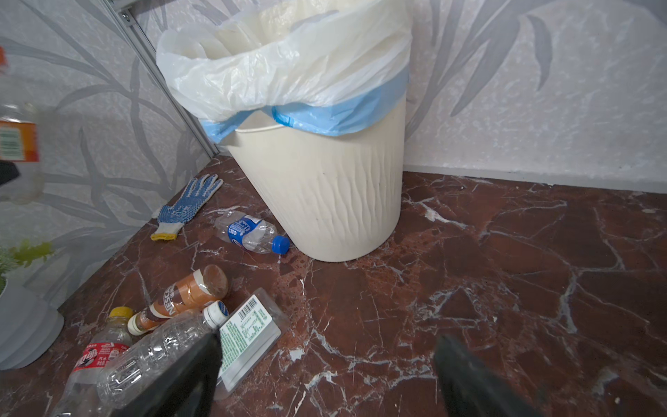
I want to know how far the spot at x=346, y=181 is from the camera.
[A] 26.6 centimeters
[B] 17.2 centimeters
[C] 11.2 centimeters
A
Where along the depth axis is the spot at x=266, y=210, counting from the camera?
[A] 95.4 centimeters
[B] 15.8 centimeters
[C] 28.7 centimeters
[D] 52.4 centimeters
D
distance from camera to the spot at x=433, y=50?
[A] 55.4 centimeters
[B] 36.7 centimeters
B
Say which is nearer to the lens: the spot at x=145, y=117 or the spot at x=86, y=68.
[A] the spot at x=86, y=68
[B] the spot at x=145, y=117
A
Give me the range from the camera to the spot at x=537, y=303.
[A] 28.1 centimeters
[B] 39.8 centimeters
A
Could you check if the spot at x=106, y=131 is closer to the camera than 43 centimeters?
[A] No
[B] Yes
A
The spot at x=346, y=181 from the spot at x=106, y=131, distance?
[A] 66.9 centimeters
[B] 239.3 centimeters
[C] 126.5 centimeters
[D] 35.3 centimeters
A
